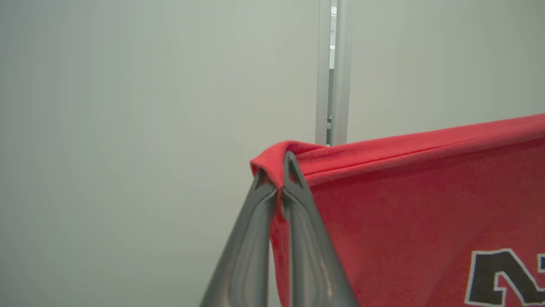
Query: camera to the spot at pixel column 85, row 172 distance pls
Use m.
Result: Around 0.423 m.
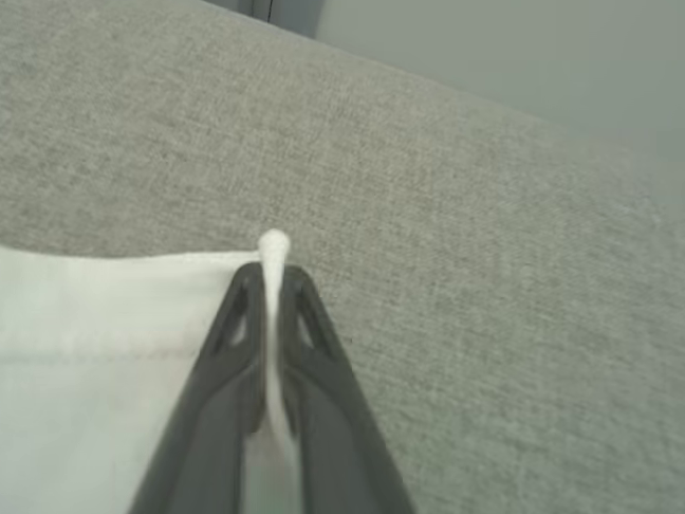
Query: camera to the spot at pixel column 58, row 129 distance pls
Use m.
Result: Around 0.128 m.
